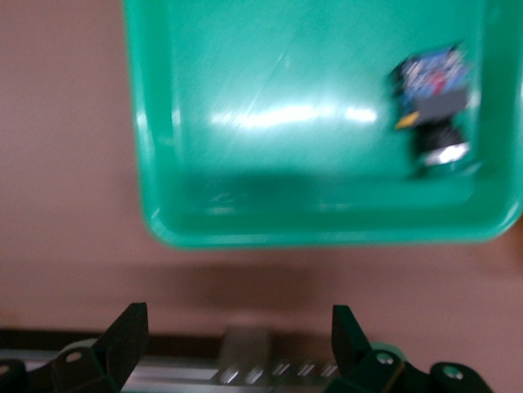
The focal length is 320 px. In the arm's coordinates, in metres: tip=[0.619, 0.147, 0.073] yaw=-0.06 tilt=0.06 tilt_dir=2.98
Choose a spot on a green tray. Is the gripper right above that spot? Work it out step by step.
Green tray: at (270, 145)
Spot straight below the gripper: (254, 264)
Gap right in the picture ~ 0.014 m
Gap up in the picture ~ 0.090 m
Picture right, in the arm's axes = (cos(yaw), sin(yaw)) = (cos(-0.06), sin(-0.06)) = (0.998, -0.060)
Picture up, in the arm's axes = (-sin(yaw), cos(yaw)) = (0.060, 0.998)
Move = gap right * picture right + gap up * picture up = 0.014 * (0.998, -0.060) + 0.090 * (0.060, 0.998) = (0.019, 0.089) m
Target = tip + move = (0.619, 0.147) + (0.019, 0.089) = (0.638, 0.236) m
Distance to move = sqrt(0.019**2 + 0.089**2) = 0.091 m
Lined up (within 0.02 m)? 0.091 >= 0.02, so no
